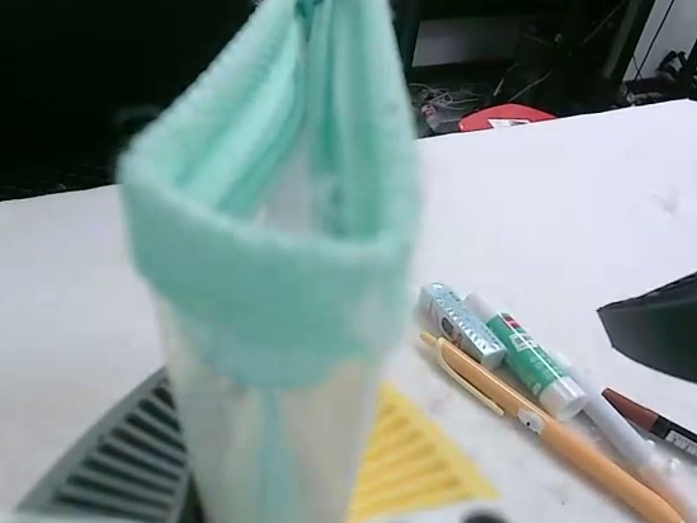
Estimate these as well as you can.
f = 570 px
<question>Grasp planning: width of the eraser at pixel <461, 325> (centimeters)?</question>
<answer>2 cm</answer>
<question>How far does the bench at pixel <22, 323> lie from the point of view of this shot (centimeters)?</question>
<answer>32 cm</answer>
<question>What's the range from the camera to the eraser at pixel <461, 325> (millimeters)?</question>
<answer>322 mm</answer>
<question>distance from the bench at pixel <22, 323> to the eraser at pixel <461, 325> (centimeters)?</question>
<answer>25 cm</answer>
